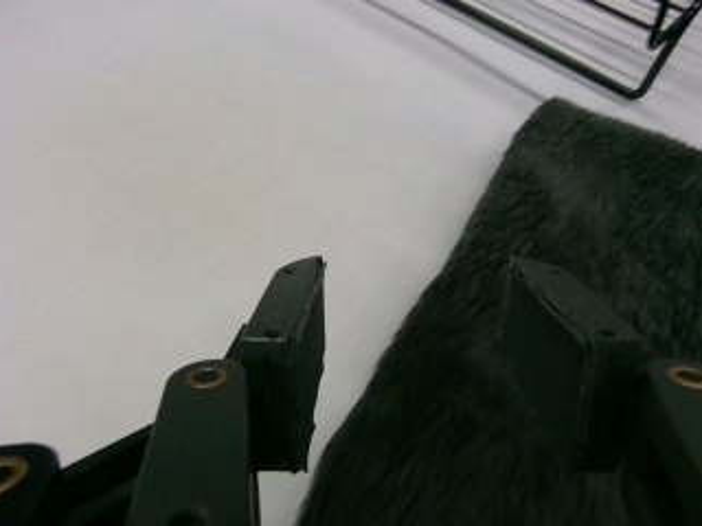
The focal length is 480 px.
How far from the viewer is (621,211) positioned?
163mm

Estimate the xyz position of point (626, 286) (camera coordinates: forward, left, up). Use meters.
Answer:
(0.148, -0.088, -0.007)

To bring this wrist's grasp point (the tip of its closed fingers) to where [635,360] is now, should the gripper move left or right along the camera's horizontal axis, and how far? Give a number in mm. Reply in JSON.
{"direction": "right", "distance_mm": 27}

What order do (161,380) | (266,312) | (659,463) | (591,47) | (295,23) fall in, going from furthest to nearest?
(295,23)
(591,47)
(161,380)
(266,312)
(659,463)

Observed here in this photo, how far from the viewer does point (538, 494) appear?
106 mm

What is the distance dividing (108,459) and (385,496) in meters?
0.080

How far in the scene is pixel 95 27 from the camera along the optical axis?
248mm

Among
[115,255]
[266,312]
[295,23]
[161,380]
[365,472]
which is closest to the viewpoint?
[266,312]

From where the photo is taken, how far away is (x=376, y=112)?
0.207m

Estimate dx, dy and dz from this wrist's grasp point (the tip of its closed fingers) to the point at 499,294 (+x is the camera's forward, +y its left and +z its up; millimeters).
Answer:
(38, -33, -4)

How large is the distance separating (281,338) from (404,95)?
168 mm

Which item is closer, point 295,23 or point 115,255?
point 115,255

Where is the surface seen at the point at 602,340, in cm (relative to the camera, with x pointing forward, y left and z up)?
(6.6, -3.6, -1.1)

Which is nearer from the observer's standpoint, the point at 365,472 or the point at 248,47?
the point at 365,472

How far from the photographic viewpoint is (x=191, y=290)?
0.169 m

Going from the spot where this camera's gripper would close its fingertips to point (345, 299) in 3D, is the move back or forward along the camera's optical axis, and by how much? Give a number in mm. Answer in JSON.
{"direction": "forward", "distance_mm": 52}

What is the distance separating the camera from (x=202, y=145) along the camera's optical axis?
20.3 centimetres

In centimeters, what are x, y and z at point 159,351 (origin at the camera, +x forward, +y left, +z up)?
(15.9, 6.2, -2.9)

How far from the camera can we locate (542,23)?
23.2 centimetres

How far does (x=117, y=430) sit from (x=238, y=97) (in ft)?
0.476

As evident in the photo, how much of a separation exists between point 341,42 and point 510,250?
13.9 cm

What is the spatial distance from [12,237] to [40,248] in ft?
0.044

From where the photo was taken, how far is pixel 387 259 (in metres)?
0.171

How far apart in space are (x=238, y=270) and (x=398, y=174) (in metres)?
0.072

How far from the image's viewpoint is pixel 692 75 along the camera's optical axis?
0.686 ft

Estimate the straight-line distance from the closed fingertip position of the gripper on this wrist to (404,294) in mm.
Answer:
52

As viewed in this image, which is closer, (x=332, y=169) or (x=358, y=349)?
(x=358, y=349)
